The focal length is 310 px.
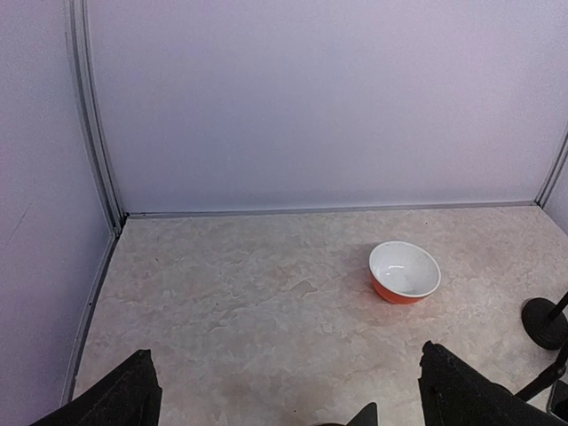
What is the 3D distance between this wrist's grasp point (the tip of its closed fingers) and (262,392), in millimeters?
298

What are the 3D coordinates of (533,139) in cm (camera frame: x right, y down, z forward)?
(66.5, -19.6, 63.8)

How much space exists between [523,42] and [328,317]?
0.705m

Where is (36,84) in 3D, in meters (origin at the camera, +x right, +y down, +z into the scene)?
(-0.342, -0.177, 0.311)

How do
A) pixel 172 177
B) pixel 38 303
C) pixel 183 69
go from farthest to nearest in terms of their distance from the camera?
pixel 172 177, pixel 183 69, pixel 38 303

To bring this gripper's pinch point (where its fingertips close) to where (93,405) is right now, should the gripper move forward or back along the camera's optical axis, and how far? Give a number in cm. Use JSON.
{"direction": "back", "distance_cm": 3.7}

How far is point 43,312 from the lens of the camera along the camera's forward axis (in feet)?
1.071

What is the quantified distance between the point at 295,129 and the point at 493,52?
1.515 ft

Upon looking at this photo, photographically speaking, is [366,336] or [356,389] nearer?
[356,389]

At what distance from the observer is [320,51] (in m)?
0.480

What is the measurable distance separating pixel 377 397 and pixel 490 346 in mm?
211

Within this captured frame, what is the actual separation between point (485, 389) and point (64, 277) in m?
0.519

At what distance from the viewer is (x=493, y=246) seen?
1.900 ft

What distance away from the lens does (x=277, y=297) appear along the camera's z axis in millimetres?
463

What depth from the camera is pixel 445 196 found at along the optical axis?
711 mm

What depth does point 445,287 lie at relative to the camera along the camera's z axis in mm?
487

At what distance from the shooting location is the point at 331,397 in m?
0.337

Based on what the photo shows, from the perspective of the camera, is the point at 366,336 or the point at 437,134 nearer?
the point at 366,336

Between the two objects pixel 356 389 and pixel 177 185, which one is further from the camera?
pixel 177 185

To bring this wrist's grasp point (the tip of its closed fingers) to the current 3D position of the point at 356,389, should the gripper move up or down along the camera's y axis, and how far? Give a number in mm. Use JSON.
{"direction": "down", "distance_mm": 171}

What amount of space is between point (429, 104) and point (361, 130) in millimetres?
157

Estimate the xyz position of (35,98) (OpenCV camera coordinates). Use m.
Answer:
(-0.340, -0.157, 0.312)

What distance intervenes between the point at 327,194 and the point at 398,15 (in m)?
0.389

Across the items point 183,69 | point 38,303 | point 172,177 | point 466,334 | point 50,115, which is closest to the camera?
point 38,303

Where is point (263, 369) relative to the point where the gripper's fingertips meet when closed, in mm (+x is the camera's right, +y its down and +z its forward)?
(-29, 148, 272)

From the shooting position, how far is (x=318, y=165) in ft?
2.018

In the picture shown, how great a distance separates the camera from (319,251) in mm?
550
